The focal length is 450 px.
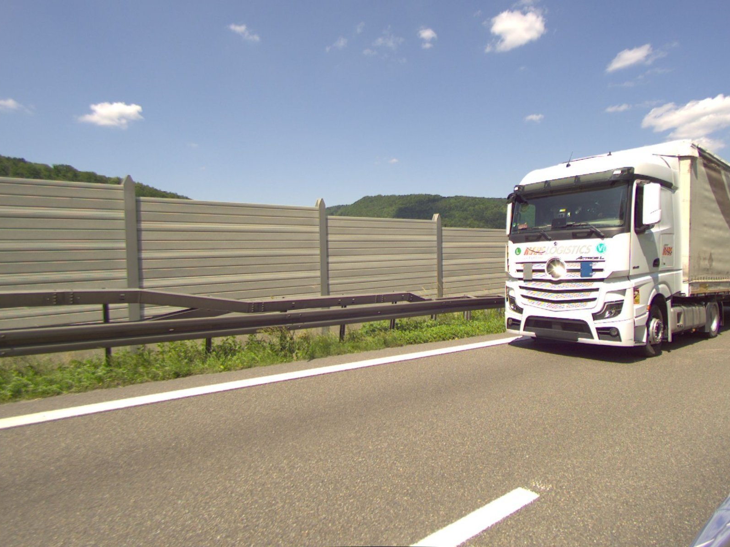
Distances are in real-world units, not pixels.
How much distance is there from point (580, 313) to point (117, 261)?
8.12 metres

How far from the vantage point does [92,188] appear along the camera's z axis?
25.5 ft

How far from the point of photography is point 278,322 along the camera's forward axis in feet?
25.6

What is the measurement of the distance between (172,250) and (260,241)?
1769 mm

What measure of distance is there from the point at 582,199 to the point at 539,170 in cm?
149

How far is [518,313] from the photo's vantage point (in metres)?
8.84

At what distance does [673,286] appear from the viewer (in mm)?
8189

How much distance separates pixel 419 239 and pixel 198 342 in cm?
693

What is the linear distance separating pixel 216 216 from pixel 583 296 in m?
7.04

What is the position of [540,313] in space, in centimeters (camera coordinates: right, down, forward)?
(329, 73, 840)

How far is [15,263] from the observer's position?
720 cm

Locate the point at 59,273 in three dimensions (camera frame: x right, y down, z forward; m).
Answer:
(-4.97, 0.00, 7.57)

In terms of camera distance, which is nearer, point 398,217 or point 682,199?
point 682,199

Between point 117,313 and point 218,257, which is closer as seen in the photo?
point 117,313

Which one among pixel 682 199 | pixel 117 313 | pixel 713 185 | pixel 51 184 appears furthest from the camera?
pixel 713 185

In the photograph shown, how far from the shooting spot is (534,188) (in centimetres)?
886

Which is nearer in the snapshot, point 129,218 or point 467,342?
point 129,218

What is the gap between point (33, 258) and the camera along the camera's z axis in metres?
7.36

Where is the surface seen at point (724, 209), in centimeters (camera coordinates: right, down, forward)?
(827, -142, 1010)

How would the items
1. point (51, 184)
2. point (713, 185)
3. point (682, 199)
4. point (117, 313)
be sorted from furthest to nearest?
point (713, 185), point (682, 199), point (117, 313), point (51, 184)

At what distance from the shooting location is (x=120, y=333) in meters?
6.35

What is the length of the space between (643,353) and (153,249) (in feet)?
29.8

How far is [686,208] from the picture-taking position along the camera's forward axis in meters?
8.87
